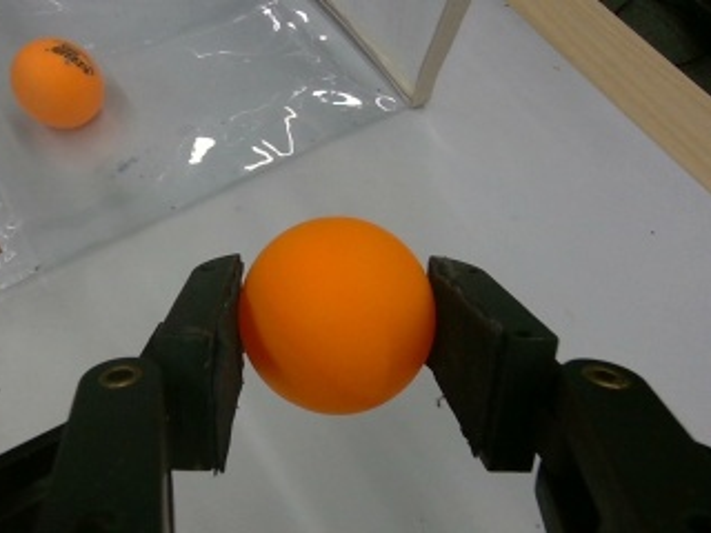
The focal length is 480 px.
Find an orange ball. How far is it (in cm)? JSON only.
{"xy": [336, 294], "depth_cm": 7.9}
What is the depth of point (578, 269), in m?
0.235
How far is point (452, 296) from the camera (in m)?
0.084
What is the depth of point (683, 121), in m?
0.313
